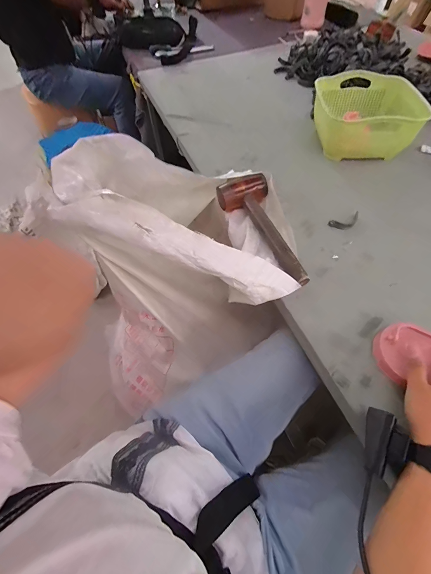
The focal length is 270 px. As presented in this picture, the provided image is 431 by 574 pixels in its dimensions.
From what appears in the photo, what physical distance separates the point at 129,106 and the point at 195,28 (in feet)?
1.517

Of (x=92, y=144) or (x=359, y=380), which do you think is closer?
(x=359, y=380)

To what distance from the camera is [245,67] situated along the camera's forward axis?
0.986 m

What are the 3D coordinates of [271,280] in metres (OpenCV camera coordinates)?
(0.093, -0.010, 0.453)

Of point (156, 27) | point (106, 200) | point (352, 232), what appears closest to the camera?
point (106, 200)

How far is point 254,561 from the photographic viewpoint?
0.291 m

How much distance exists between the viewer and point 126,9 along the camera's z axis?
4.365 feet

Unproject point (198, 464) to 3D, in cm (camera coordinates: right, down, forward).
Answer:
(-2.2, 22.4, 33.8)

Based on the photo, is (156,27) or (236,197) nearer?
(236,197)

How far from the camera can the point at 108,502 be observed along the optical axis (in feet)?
0.664

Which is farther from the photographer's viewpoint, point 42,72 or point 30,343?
point 42,72

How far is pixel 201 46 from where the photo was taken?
3.783ft

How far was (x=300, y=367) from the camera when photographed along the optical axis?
48.3 cm

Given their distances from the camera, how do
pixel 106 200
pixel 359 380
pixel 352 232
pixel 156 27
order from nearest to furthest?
pixel 359 380 → pixel 106 200 → pixel 352 232 → pixel 156 27

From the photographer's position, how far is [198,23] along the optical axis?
46.21 inches

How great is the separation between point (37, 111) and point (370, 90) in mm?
1753

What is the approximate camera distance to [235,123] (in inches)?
30.89

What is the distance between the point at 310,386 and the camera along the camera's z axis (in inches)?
18.97

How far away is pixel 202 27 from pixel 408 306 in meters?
1.394

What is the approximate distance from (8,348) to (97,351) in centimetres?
119.4

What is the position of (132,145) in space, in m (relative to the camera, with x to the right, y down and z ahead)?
(-0.169, -0.288, 0.566)

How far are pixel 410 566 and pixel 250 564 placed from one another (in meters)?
0.155

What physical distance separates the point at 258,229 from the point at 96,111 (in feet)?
4.754
